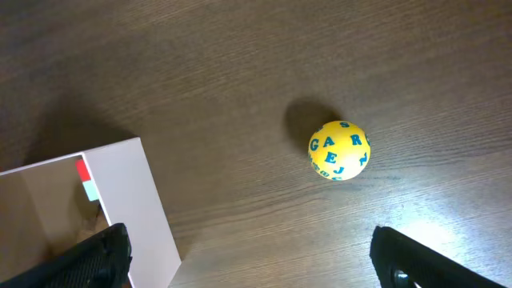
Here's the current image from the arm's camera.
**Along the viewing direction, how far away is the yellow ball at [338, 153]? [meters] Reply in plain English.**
From where the picture was taken, the yellow ball at [338, 153] is about 0.262 m away.

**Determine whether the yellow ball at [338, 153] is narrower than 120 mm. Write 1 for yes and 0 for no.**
1

